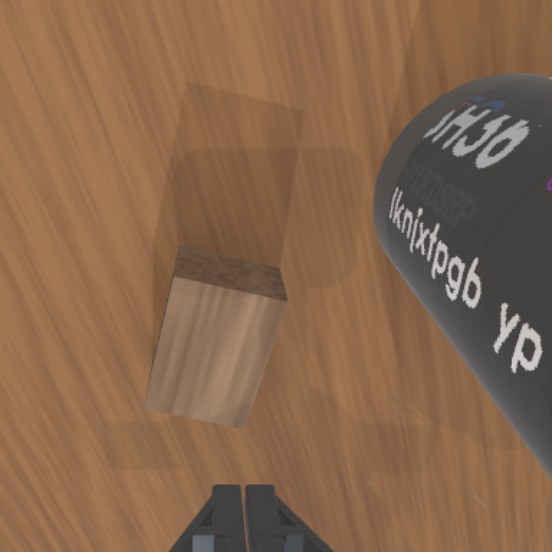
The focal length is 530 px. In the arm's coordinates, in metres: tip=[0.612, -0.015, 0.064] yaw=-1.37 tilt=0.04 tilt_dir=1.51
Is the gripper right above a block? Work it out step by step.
Block: at (214, 337)
Where the gripper would land: (236, 371)
Offset right in the picture ≈ -0.007 m
Offset up in the picture ≈ 0.012 m
Picture right, in the arm's axes = (cos(yaw), sin(yaw)) = (cos(-1.37), sin(-1.37)) = (0.199, -0.980)
Picture up, in the arm's axes = (-sin(yaw), cos(yaw)) = (0.980, 0.199)
Move = offset right * picture right + offset up * picture up = -0.007 * (0.199, -0.980) + 0.012 * (0.980, 0.199) = (0.010, 0.009) m
Goal = tip + move = (0.612, -0.015) + (0.010, 0.009) = (0.622, -0.006) m
Length of the move = sqrt(0.010^2 + 0.009^2) = 0.013 m
Lined up (within 0.02 m)? 0.013 < 0.02, so yes
